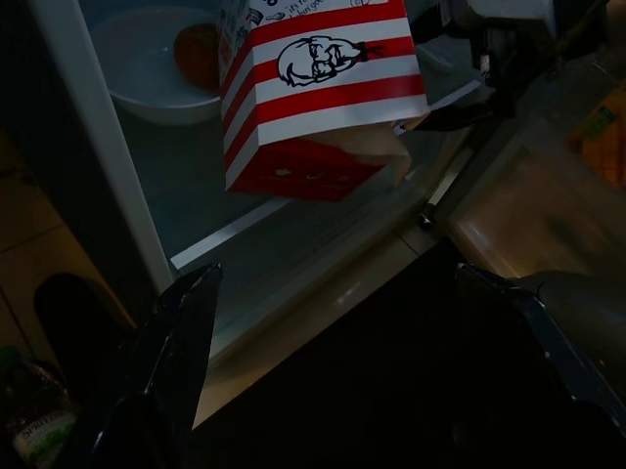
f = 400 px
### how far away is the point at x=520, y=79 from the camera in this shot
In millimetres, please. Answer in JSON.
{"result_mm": 286}

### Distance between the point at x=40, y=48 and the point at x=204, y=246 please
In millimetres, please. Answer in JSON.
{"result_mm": 238}

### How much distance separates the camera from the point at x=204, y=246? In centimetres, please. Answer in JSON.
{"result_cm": 35.9}

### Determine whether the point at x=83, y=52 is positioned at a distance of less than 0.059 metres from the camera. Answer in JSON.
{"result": false}

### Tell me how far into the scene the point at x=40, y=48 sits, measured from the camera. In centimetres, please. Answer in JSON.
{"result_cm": 13.4}

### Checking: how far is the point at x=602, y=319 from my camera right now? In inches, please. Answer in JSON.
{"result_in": 11.9}

